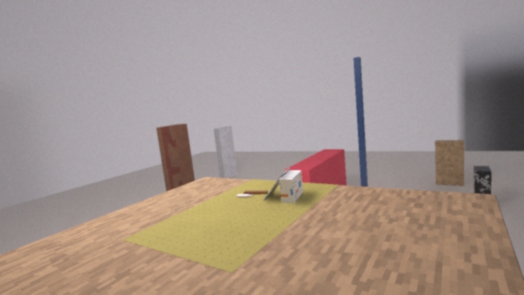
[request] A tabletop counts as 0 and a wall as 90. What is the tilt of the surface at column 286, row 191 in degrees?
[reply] 90
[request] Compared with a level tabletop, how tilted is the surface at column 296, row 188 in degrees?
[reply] 90
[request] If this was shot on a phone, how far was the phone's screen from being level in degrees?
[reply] 81
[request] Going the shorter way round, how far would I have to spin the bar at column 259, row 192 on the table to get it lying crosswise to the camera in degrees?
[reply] 16
